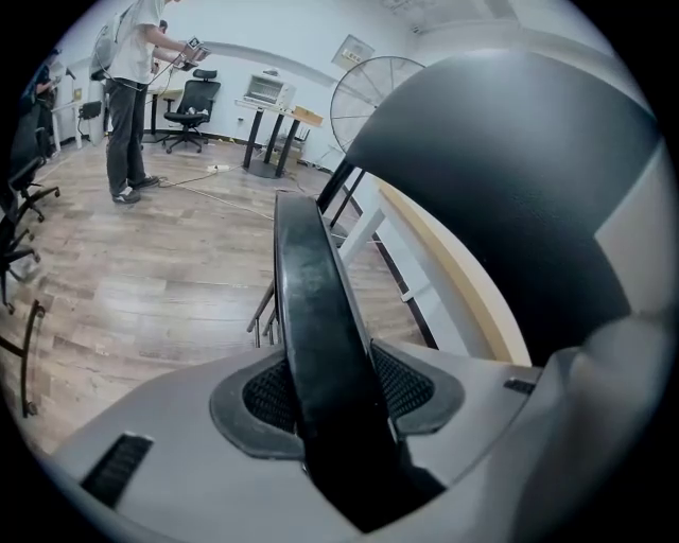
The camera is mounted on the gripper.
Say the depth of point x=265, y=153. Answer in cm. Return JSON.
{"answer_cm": 196.5}
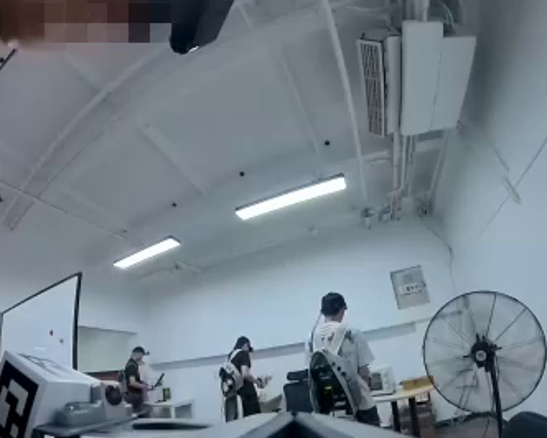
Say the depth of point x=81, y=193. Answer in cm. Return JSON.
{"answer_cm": 309.5}
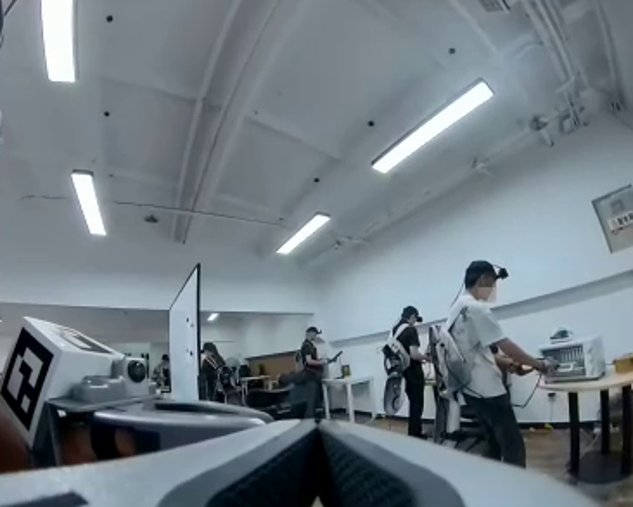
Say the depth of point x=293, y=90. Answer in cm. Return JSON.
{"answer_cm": 241.5}
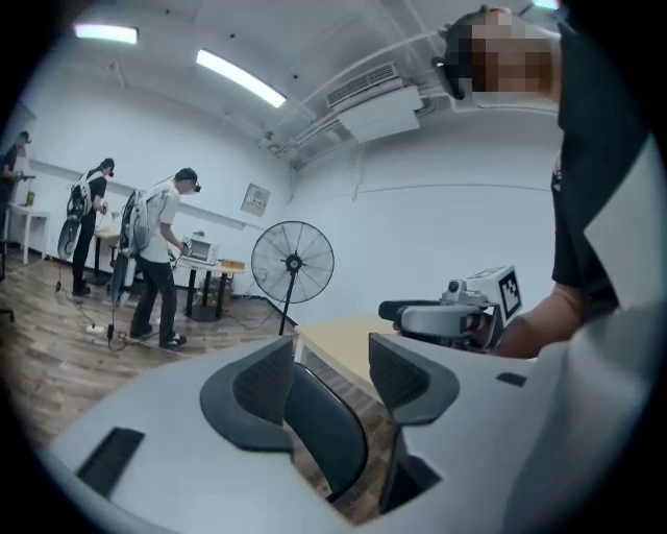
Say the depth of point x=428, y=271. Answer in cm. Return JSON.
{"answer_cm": 134.0}
